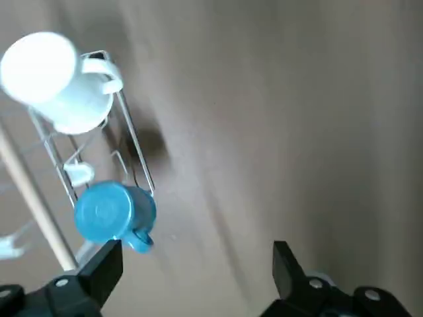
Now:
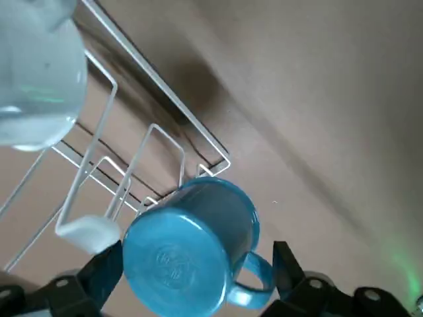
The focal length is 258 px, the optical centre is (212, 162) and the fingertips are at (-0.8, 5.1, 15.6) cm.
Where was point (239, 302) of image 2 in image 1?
[132, 245]
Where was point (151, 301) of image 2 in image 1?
[83, 226]
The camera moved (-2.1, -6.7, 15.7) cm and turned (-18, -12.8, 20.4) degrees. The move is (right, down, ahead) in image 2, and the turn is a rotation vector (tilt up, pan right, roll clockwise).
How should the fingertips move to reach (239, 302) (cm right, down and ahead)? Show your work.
In image 1: (132, 245)
Lens distortion: small
With the camera's turn undone = (132, 245) rotated by (18, 12.8, -20.4) degrees = (211, 172)
Shift in y = 172 - 302 = -130 px
Pixels from centre = 172 - 162 = 10 px
Depth = (focal length · move down - pixels from centre · move ahead) / shift = (258 · (-6.7) - 10 · 15.7) / (-130) = (-1728.6 - 157) / (-130) = -1885.6 / (-130) = 14.5 cm
Right of the camera = (x - centre x) · depth / focal length = (239 - 212) · 14.5 / 258 = 1.5 cm
Down from the camera = (y - centre y) · depth / focal length = (302 - 162) · 14.5 / 258 = 7.9 cm
Offset = (right, down, depth) - fingertips = (1.5, 7.9, 14.5) - (-0.8, 5.1, 15.6) = (2.3, 2.8, -1.1) cm
If I closed now, would that point be between the fingertips? no
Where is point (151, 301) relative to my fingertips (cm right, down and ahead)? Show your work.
In image 1: (83, 226)
Lens distortion: small
With the camera's turn undone = (83, 226) rotated by (18, 12.8, -20.4) degrees = (165, 170)
Shift in y = 170 - 301 = -131 px
Pixels from centre = 170 - 162 = 8 px
Depth = (focal length · move down - pixels from centre · move ahead) / shift = (258 · (-6.7) - 8 · 15.7) / (-131) = (-1728.6 - 125.6) / (-131) = -1854.2 / (-131) = 14.2 cm
Right of the camera ≈ -3.4 cm
Down from the camera ≈ 7.8 cm
Offset = (right, down, depth) - fingertips = (-3.4, 7.8, 14.2) - (-0.8, 5.1, 15.6) = (-2.6, 2.7, -1.4) cm
If I closed now, would that point be between the fingertips? no
